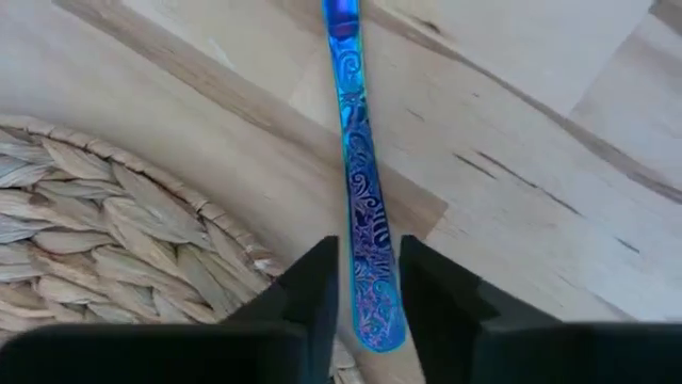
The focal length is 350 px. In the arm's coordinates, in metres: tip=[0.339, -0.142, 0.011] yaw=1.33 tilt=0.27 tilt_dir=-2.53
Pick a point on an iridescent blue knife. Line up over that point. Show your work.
Iridescent blue knife: pixel (375, 293)
Going straight down, the gripper lands at: (376, 237)
Gap right in the picture ≈ 0.000 m
Gap up in the picture ≈ -0.022 m
Picture right, in the arm's axes = (cos(yaw), sin(yaw)) = (cos(1.33), sin(1.33)) = (0.238, 0.971)
Picture up, in the arm's axes = (-sin(yaw), cos(yaw)) = (-0.971, 0.238)
Move = gap right × picture right + gap up × picture up = 0.000 × (0.238, 0.971) + (-0.022) × (-0.971, 0.238) = (0.021, -0.005) m
Target = tip + move = (0.339, -0.142) + (0.021, -0.005) = (0.360, -0.147) m
Length of the move = √(0.021² + (-0.005)²) = 0.022 m
Lined up to begin with (within 0.02 m)? 0.022 ≥ 0.02, so no
